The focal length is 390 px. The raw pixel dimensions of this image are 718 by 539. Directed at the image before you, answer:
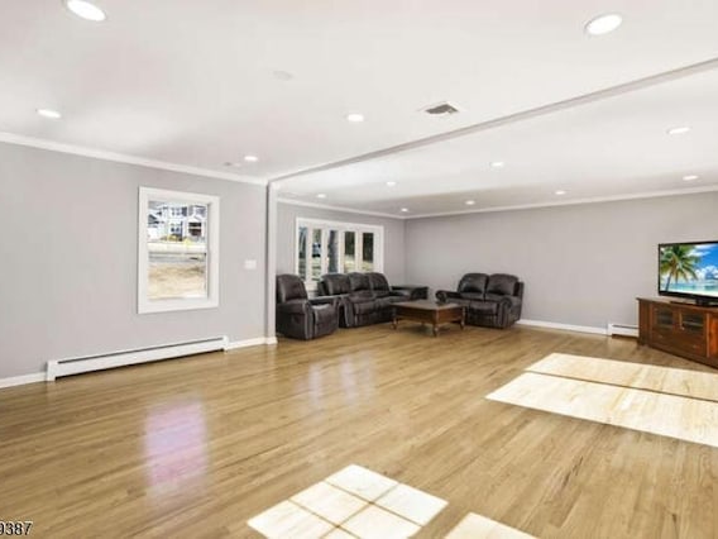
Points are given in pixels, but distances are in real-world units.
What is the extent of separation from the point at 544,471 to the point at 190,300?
451 cm

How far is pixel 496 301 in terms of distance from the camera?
24.0 ft

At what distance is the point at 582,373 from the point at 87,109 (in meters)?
5.47

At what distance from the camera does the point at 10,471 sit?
2377 millimetres

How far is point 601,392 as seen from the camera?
12.4ft

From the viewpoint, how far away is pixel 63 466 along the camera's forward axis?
2.44 meters

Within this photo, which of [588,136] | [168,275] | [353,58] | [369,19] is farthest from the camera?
[168,275]

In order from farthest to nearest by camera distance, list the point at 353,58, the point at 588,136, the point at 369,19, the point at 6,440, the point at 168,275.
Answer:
the point at 168,275 → the point at 588,136 → the point at 6,440 → the point at 353,58 → the point at 369,19

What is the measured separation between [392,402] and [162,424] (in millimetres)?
1865

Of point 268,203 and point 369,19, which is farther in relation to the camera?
point 268,203

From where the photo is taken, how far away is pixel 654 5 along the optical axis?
175 cm

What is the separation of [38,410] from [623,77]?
505 centimetres

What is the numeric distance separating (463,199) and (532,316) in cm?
283

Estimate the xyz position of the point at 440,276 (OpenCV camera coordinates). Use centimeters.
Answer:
(199, 17, 946)

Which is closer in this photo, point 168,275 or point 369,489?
point 369,489

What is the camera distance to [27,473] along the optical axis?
2.35 meters

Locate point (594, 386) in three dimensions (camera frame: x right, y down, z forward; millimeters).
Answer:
(2424, 1200, 3960)

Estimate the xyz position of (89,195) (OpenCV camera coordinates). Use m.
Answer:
(-2.98, -0.82, 4.42)

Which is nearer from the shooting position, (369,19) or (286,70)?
(369,19)

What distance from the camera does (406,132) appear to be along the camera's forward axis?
3573mm

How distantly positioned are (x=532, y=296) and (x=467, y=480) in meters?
6.34

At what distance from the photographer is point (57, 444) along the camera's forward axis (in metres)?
2.73

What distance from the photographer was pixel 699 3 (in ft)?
5.63
